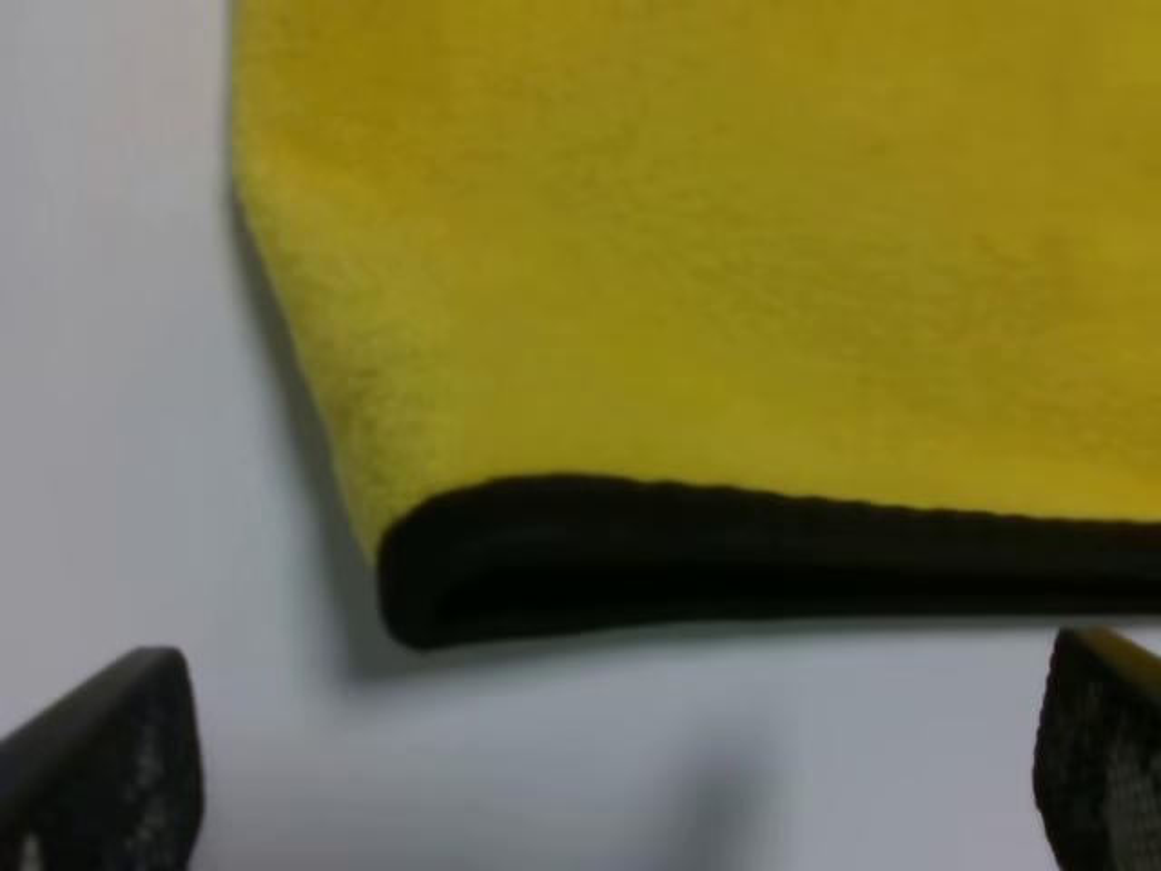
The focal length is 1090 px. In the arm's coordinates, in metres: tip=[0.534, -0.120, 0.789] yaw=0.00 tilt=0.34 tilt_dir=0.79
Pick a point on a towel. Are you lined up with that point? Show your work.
Towel: pixel (762, 554)
Spot straight below the gripper: (562, 642)
Error right in the picture ≈ 0.025 m
Error up in the picture ≈ 0.012 m
Picture right, in the arm's axes = (cos(yaw), sin(yaw)) = (cos(0.00), sin(0.00)) = (1.000, 0.000)
Picture up, in the arm's axes = (-sin(yaw), cos(yaw)) = (0.000, 1.000)
Move = error right × picture right + error up × picture up = 0.025 × (1.000, 0.000) + 0.012 × (0.000, 1.000) = (0.025, 0.012) m
Goal = tip + move = (0.534, -0.120) + (0.025, 0.012) = (0.559, -0.108) m
Distance to move = √(0.025² + 0.012²) = 0.028 m
Lined up (within 0.02 m)? 0.028 ≥ 0.02, so no
